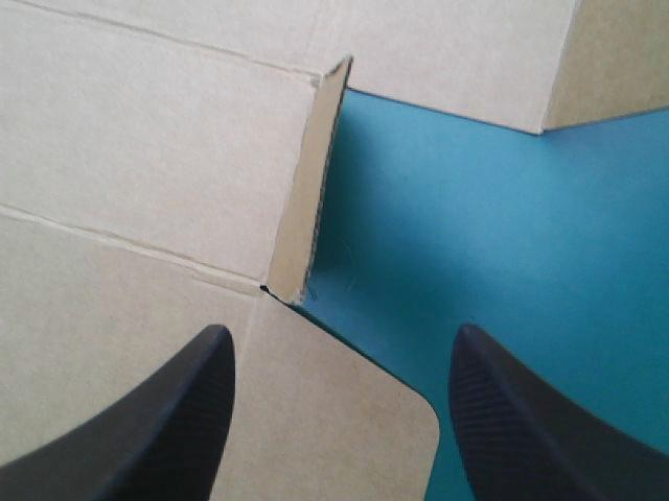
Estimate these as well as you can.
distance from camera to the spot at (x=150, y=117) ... 25.1 centimetres.
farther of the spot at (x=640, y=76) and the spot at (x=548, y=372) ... The spot at (x=548, y=372).
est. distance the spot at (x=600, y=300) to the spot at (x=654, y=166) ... 6.2 centimetres.
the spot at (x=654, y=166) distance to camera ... 22.5 centimetres.
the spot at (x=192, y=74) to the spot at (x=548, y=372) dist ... 21.3 centimetres.
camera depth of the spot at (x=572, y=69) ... 22.1 centimetres.
